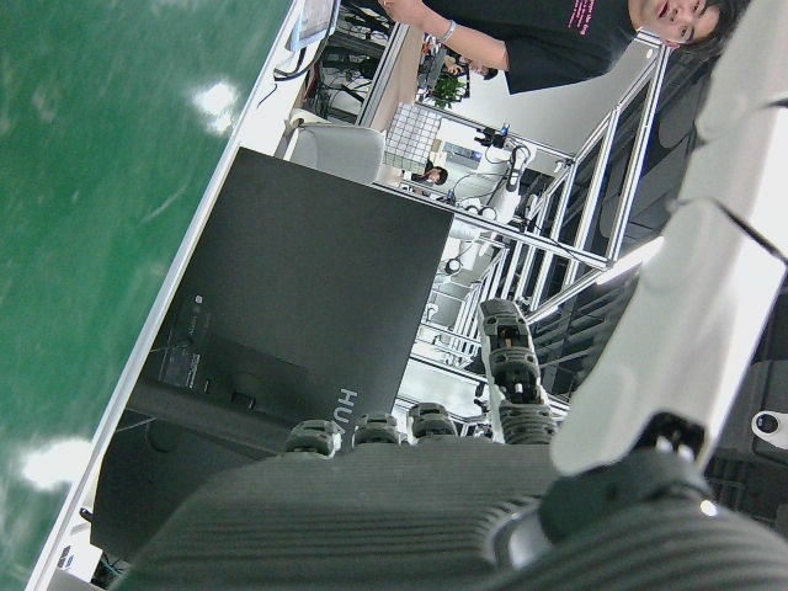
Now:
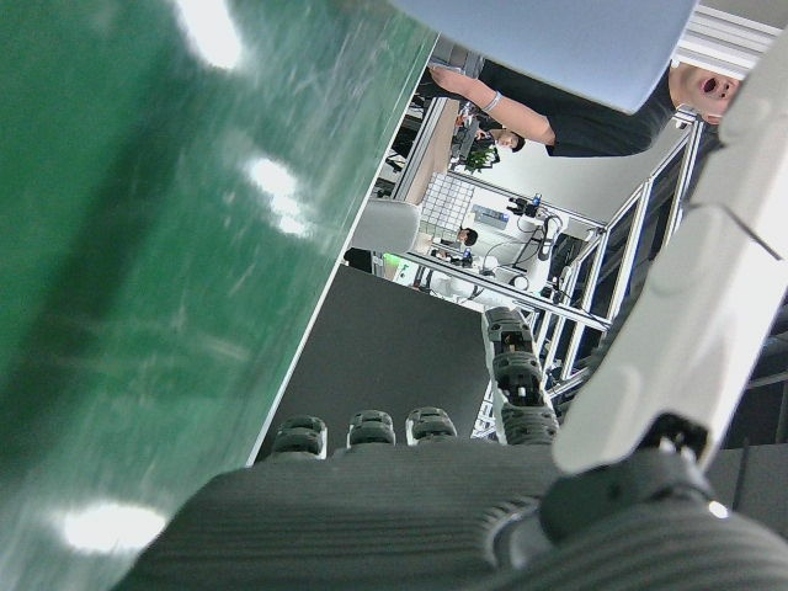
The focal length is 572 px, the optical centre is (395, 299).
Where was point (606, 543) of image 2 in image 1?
on the gripper
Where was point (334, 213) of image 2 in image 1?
[232, 30]
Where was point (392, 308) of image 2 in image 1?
[337, 201]
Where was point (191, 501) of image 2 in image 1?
on the gripper
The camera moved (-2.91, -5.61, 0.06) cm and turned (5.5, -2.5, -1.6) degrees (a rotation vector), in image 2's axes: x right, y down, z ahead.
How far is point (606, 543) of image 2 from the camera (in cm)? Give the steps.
Match in image 1: it moves with the camera, so can't triangulate
Estimated depth ≈ 6.7 cm
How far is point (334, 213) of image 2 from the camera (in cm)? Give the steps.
Match in image 1: (232, 30)
Lens distortion: small
With the camera's turn undone = (232, 30) rotated by (-5.5, 2.5, 1.6) degrees = (271, 93)
Shift in y = 93 − 213 = -120 px
Pixels from centre = 93 − 299 = -206 px
Depth = (focal length × move down − pixels from centre × move ahead) ÷ shift = (572 × (-5.61) − (-206) × 0.06) ÷ (-120) = (-3208.92 − (-12.36)) ÷ (-120) = -3196.56 ÷ (-120) = 26.6 cm
